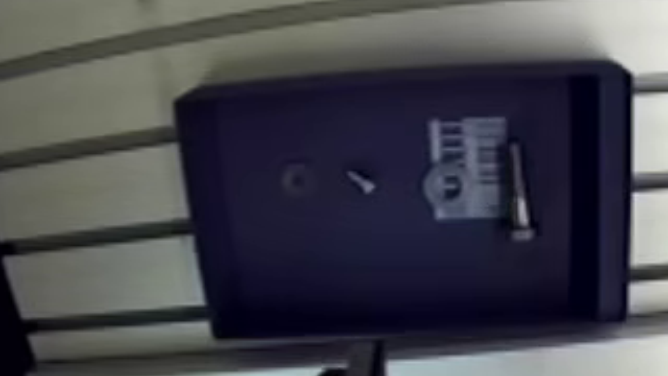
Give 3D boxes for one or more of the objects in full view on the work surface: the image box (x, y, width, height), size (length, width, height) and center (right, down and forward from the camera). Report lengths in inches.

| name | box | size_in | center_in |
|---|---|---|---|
| dark tray | [175, 63, 455, 275] | [8.2, 5.2, 1.0] | [1.4, 0.4, 15.1] |

